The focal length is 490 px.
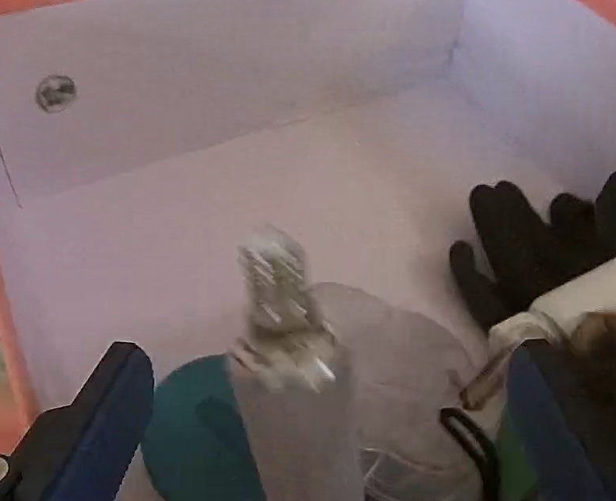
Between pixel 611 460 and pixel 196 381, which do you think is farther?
pixel 196 381

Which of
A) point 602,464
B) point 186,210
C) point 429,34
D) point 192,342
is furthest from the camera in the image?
point 429,34

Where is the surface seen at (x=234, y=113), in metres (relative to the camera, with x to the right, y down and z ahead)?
(-0.044, -0.081, 0.318)

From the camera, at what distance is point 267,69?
12.15 inches

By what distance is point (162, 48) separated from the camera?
262 millimetres

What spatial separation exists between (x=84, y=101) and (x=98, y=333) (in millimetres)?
118

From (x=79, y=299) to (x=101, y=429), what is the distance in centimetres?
17.6

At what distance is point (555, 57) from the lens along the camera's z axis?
31.3 cm

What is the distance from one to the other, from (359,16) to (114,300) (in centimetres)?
21.9

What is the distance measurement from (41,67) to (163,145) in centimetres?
9.2

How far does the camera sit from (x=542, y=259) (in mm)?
256

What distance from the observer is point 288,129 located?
0.338 meters

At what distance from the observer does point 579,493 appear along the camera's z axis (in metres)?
0.075

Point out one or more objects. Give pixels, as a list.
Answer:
- bulb (296, 398)

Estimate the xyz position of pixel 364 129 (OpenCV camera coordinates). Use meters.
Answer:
(0.036, -0.077, 0.342)

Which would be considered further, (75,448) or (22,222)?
(22,222)

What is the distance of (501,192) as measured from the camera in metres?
0.287

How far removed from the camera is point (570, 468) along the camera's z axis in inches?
3.14
